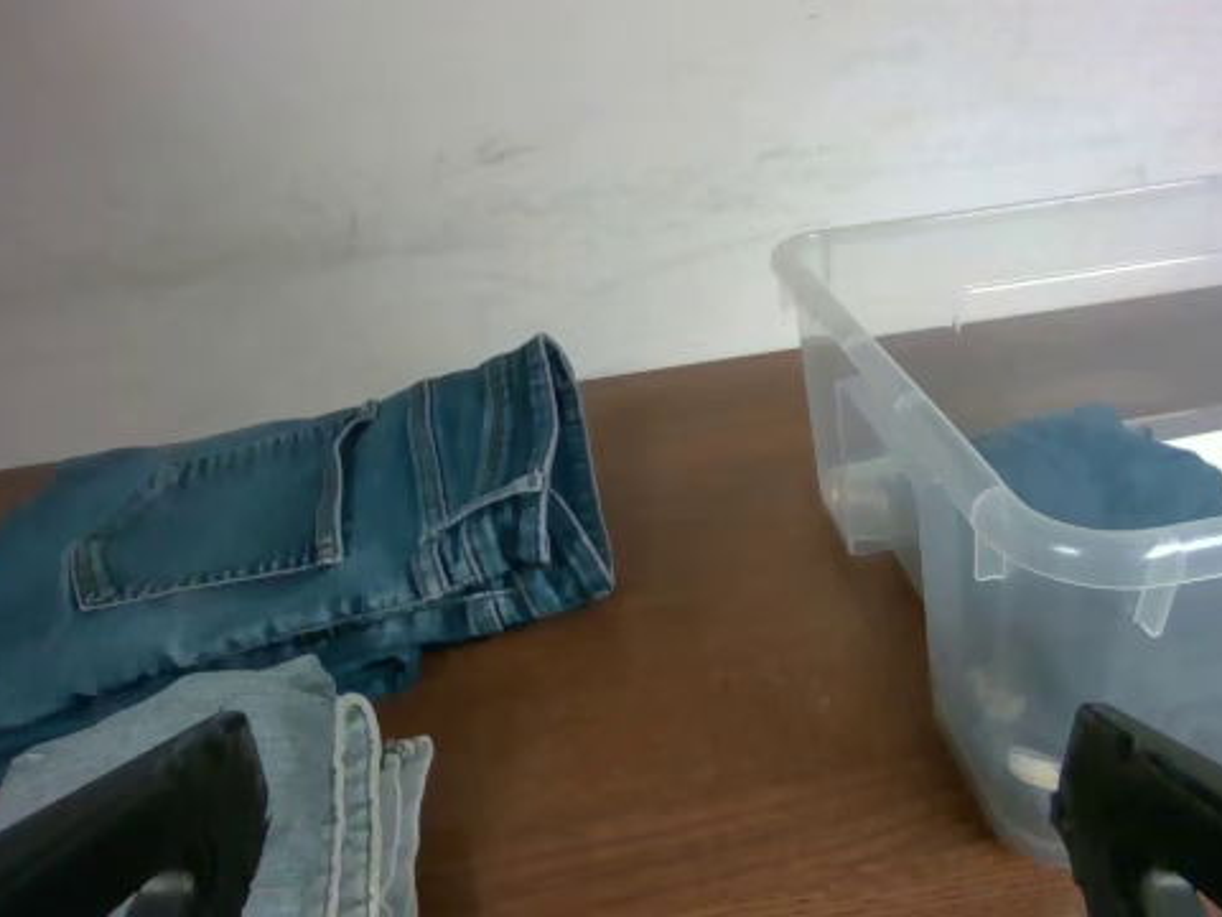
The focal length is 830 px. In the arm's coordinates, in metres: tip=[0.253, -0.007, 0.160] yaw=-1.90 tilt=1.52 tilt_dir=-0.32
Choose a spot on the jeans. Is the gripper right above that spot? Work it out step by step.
Jeans: pixel (370, 533)
Going straight down, the gripper lands: below the picture
Error right in the picture ≈ -0.166 m
Error up in the picture ≈ 0.274 m
Picture right, in the arm's axes = (cos(yaw), sin(yaw)) = (cos(-1.90), sin(-1.90)) = (-0.323, -0.946)
Picture up, in the arm's axes = (-sin(yaw), cos(yaw)) = (0.946, -0.323)
Move = error right × picture right + error up × picture up = -0.166 × (-0.323, -0.946) + 0.274 × (0.946, -0.323) = (0.313, 0.069) m
Goal = tip + move = (0.253, -0.007) + (0.313, 0.069) = (0.566, 0.062) m
Length of the move = √(0.313² + 0.069²) = 0.321 m
Lined up (within 0.02 m)? 0.321 ≥ 0.02, so no
